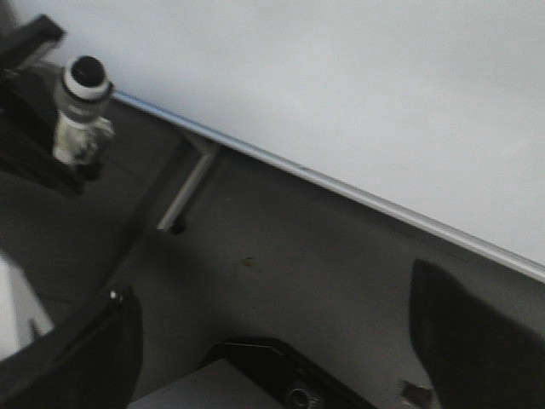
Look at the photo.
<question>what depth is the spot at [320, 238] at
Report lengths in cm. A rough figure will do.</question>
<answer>112 centimeters</answer>
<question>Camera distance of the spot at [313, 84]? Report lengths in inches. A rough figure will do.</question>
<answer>16 inches</answer>
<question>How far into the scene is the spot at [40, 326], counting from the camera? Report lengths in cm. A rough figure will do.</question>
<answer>51 centimeters</answer>
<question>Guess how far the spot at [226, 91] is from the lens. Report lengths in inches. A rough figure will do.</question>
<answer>20 inches</answer>
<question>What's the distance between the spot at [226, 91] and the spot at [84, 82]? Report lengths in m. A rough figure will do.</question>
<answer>0.31 meters</answer>
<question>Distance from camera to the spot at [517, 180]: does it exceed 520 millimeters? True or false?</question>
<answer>False</answer>
